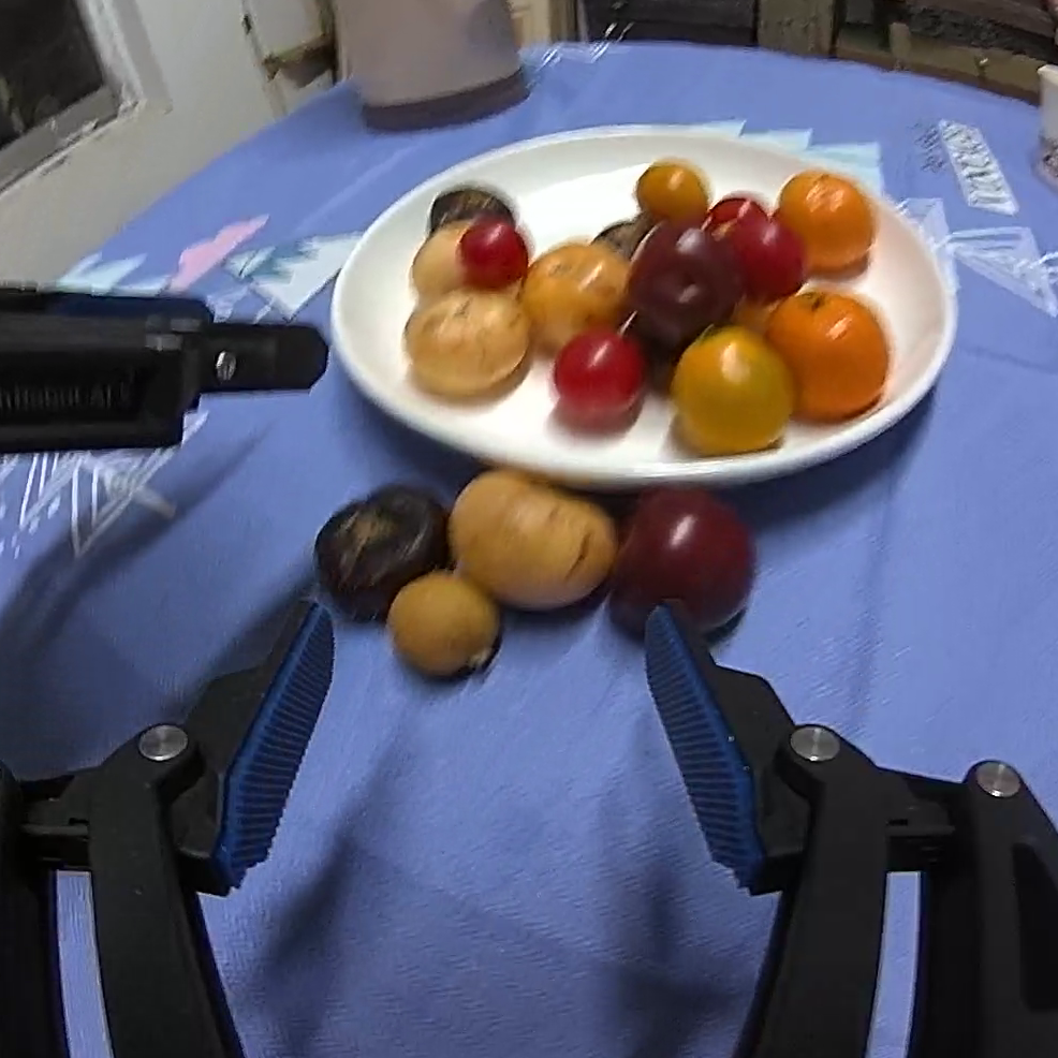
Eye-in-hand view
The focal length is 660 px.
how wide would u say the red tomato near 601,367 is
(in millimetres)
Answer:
31 mm
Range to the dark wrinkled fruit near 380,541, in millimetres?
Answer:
192 mm
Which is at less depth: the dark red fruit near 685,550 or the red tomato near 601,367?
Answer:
The dark red fruit
